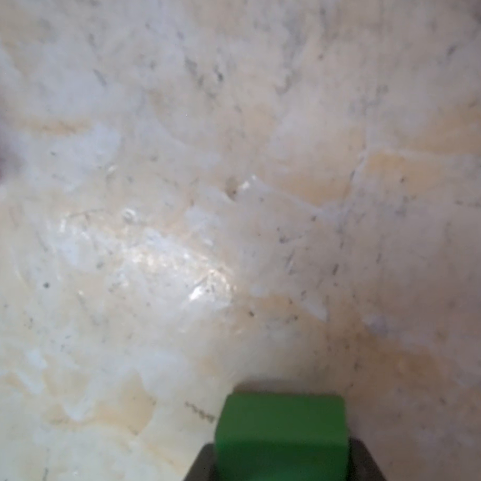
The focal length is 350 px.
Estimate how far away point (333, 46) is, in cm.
7.0
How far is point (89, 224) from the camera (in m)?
0.087
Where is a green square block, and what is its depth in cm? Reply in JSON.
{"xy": [281, 434], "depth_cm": 8.4}
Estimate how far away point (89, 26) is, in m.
0.073
